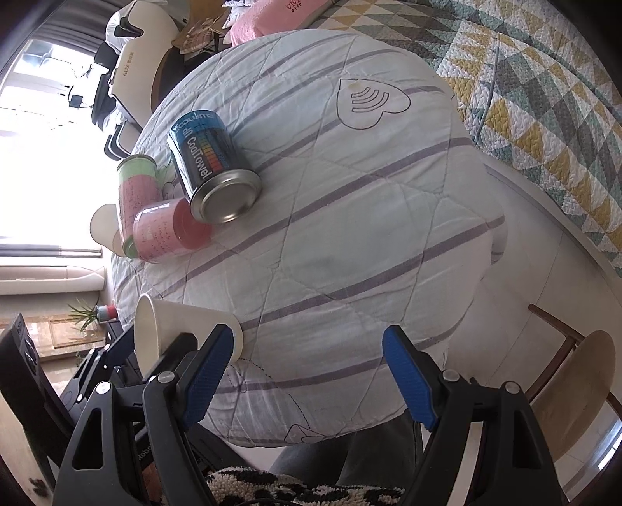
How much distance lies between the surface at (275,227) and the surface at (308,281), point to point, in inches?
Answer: Approx. 2.1 inches
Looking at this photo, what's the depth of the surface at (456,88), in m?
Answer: Approx. 0.390 meters
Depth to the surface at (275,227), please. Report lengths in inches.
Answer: Approx. 7.7 inches
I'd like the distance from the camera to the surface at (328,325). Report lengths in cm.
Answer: Approx. 17.7 centimeters
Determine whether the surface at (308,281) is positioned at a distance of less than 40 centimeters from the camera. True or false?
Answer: True
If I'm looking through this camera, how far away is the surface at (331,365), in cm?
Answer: Approx. 17.5 centimeters
